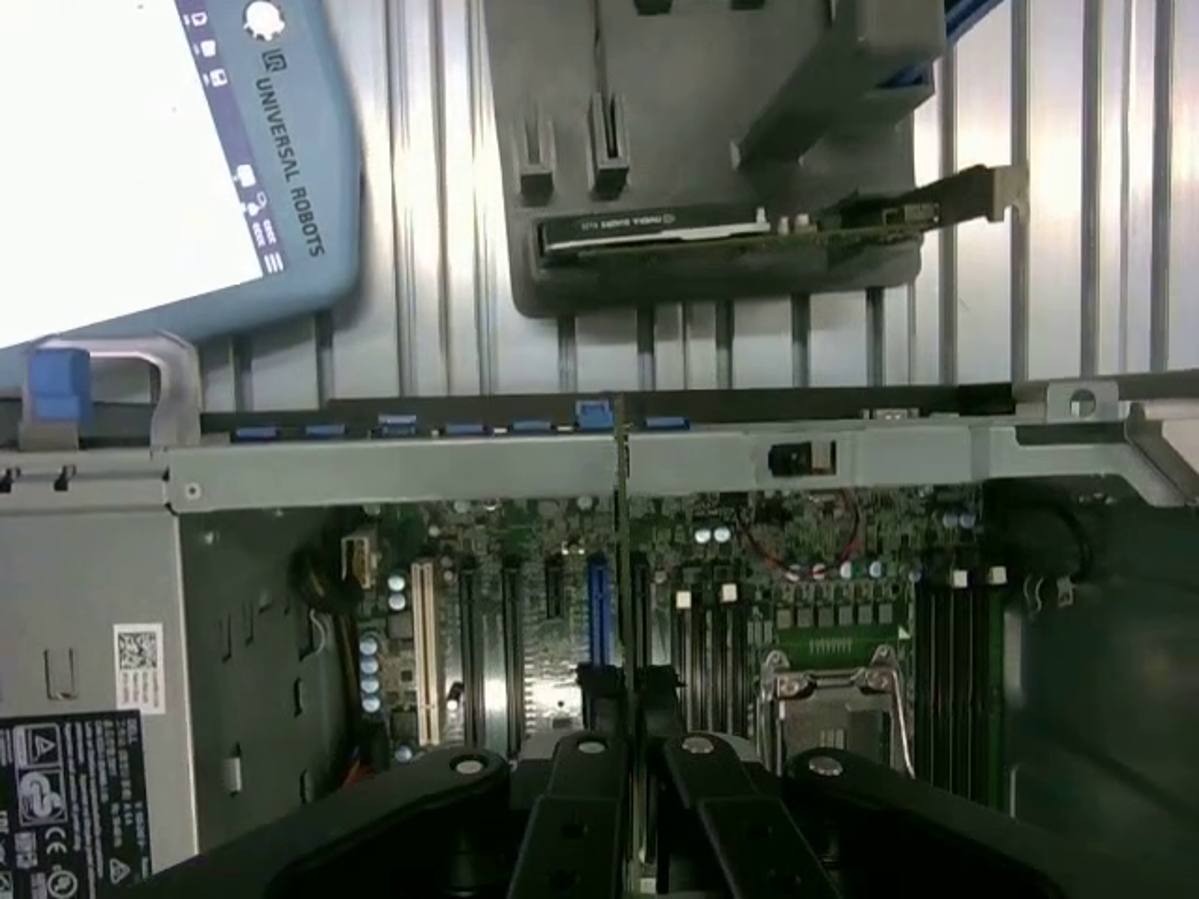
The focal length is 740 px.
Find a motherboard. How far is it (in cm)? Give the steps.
Position in the image: (793, 609)
Edge pixels: (356, 645), (991, 645)
Size in the image = 991 - 356 = 635 px
Physical size: about 31.4 cm
Distance from the camera = focal length * physical size / size in the image = 740 * 31.4 / 635 = 36.6 cm
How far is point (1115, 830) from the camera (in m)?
0.301
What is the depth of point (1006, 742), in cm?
37.6
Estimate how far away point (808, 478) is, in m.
0.210
